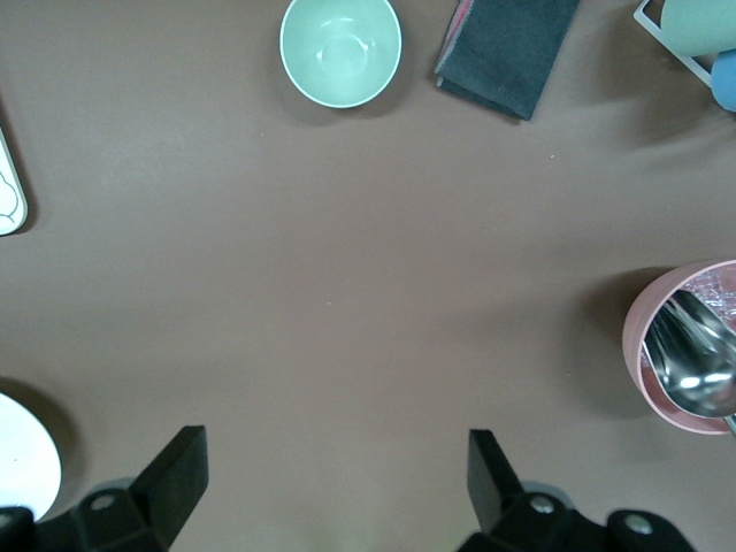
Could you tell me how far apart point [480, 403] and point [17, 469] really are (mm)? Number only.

631

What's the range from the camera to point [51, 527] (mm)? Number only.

104

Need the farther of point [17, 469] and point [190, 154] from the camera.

point [17, 469]

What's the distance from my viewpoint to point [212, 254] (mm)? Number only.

540

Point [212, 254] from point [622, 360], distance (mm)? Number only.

535

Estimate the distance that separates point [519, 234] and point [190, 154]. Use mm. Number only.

398

